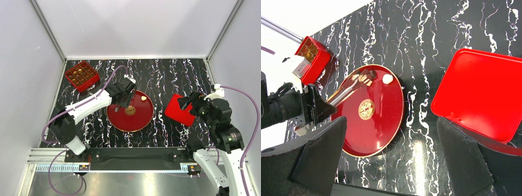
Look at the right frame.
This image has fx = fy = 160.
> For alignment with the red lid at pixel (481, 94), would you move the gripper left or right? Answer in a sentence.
Aligning the TCP with the red lid at pixel (481, 94) requires a shift to the right.
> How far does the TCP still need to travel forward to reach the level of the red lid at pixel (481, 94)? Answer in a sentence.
The forward offset of the red lid at pixel (481, 94) from the gripper's fingertips along the gripper's axis is 166 mm.
